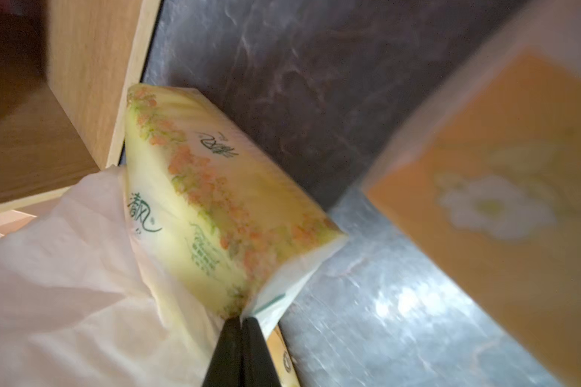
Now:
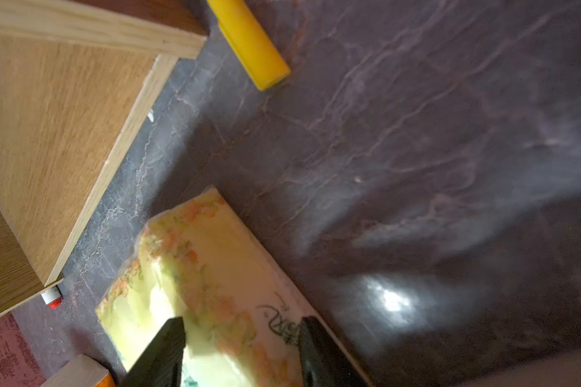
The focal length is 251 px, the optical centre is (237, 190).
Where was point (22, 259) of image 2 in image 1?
[82, 148]
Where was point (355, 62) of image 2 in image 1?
out of view
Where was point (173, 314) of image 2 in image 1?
moved
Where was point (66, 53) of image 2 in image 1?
out of view
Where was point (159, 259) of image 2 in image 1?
moved
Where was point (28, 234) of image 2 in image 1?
[88, 105]
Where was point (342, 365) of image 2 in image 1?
on the gripper
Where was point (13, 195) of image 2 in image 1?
[73, 61]
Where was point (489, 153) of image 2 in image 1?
out of view
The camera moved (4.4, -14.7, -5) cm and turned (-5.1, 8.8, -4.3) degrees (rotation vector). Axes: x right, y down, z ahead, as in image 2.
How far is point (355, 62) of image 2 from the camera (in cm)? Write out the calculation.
In image 1: out of view, so can't triangulate
Estimated depth ≈ 8.4 cm
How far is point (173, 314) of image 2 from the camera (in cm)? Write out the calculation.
In image 1: it moved, so can't triangulate
Estimated depth ≈ 9.2 cm
